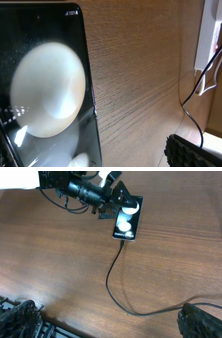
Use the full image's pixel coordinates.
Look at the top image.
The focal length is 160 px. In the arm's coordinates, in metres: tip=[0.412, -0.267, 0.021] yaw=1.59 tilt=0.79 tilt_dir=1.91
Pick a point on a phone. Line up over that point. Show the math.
Phone: pixel (39, 86)
Where the gripper would land: (71, 126)
Error right in the image ≈ -0.022 m
Error up in the image ≈ 0.034 m
Image right, in the arm's axes = (cos(yaw), sin(yaw)) = (cos(1.59), sin(1.59)) = (-0.019, 1.000)
Image up, in the arm's axes = (-sin(yaw), cos(yaw)) = (-1.000, -0.019)
Move = error right × image right + error up × image up = -0.022 × (-0.019, 1.000) + 0.034 × (-1.000, -0.019) = (-0.034, -0.023) m
Target = tip + move = (0.412, -0.267) + (-0.034, -0.023) = (0.378, -0.290) m
Length of the move = √((-0.034)² + (-0.023)²) = 0.041 m
Lined up before moving (within 0.02 m)? 0.041 ≥ 0.02, so no
